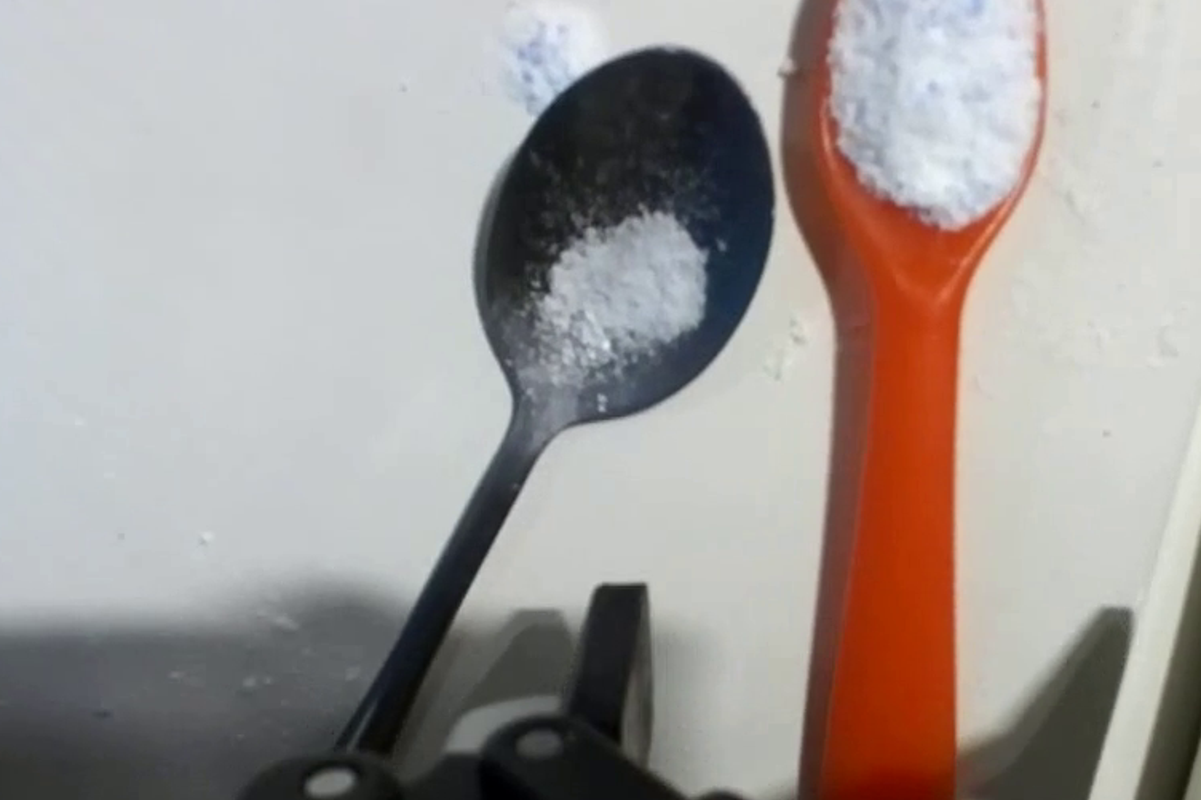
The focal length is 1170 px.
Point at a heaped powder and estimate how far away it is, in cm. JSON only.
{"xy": [939, 53], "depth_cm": 16.5}
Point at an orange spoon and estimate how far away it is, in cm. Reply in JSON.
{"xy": [917, 388], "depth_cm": 17.2}
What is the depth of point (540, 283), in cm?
17.5
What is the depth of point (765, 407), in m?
0.181
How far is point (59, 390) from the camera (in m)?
0.178
